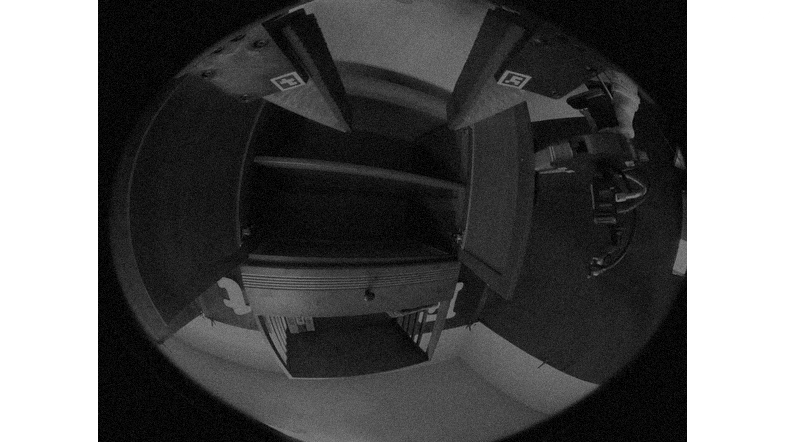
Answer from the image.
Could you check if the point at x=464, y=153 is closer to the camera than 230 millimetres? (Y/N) N
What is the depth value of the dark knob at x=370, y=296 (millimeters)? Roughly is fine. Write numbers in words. Four hundred twenty-seven millimetres
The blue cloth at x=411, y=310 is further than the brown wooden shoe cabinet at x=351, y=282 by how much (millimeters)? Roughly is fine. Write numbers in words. One hundred thirty-one millimetres
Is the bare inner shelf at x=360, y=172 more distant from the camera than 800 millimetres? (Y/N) N
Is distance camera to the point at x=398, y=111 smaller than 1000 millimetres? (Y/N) Y
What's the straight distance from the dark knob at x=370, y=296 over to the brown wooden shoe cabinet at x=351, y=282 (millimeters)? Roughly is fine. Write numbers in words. Sixty millimetres
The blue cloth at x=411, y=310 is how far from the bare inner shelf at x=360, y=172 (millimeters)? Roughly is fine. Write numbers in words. Four hundred seventy-seven millimetres
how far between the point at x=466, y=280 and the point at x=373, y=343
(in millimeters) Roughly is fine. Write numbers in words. Six hundred ninety-four millimetres
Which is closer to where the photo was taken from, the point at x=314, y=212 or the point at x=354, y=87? The point at x=354, y=87
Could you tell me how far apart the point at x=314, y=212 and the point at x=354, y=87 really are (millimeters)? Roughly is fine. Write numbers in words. Five hundred twenty-seven millimetres
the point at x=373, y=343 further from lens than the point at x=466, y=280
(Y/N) N
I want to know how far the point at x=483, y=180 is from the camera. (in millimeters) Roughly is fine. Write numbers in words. Four hundred twenty-eight millimetres
